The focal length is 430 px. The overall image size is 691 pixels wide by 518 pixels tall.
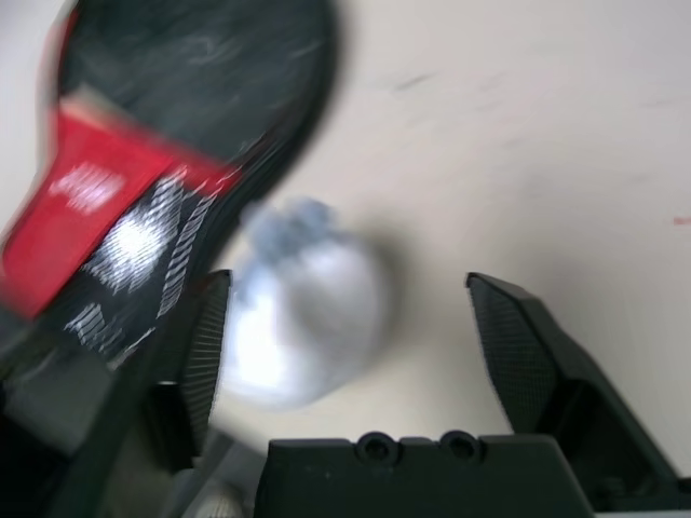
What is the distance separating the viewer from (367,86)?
275mm

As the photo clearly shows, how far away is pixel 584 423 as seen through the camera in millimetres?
83

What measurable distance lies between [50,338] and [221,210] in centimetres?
15.2

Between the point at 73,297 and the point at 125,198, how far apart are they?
0.078 metres

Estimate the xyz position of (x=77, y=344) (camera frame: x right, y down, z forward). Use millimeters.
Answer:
(-180, 59, 288)

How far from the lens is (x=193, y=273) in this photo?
0.912ft

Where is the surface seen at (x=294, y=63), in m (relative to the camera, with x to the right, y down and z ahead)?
(-0.030, -0.131, 0.283)

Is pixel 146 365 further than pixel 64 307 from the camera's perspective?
No

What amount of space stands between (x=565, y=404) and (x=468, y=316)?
165 millimetres

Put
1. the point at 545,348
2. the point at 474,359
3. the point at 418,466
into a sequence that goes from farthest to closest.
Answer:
the point at 474,359 → the point at 545,348 → the point at 418,466

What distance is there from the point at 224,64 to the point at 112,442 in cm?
28.1

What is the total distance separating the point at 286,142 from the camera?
0.278 m

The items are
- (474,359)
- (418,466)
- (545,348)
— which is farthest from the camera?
(474,359)

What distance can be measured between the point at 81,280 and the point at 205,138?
131mm

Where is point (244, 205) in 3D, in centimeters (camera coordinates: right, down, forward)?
(-6.2, -3.5, 27.7)

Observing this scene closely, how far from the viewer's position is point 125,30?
1.011 feet

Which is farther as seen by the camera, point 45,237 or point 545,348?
point 45,237

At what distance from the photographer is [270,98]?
0.283 metres

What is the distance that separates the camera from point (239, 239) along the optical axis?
0.277 meters

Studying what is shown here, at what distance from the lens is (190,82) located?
0.294m

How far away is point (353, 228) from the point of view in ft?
0.870

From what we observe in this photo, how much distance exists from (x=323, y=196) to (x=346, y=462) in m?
0.220
